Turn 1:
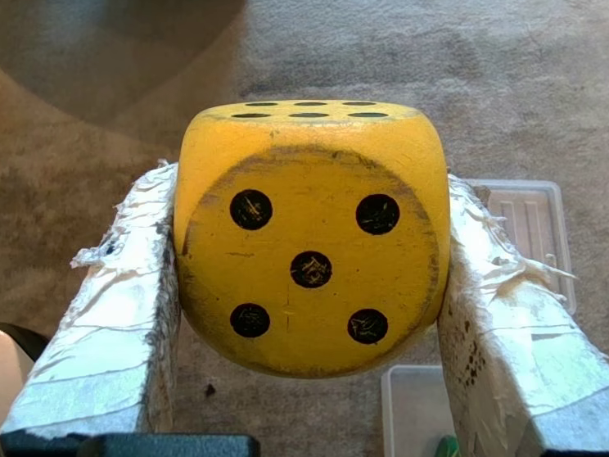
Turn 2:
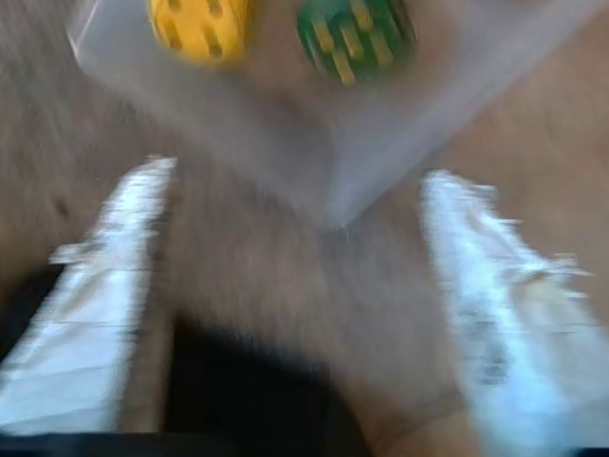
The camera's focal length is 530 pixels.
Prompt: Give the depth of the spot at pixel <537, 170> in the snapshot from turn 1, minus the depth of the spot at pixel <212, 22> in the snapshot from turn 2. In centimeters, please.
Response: 49.8

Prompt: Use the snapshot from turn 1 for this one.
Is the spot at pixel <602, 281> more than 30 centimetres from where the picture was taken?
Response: Yes

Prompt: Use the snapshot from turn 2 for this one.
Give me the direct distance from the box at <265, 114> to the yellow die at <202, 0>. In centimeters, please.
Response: 11.0

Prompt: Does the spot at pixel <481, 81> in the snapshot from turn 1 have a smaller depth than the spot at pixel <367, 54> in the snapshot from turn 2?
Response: No

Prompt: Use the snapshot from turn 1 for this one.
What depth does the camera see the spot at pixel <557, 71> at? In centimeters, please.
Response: 82.1

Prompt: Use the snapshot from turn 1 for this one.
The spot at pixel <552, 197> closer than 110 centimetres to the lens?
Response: Yes

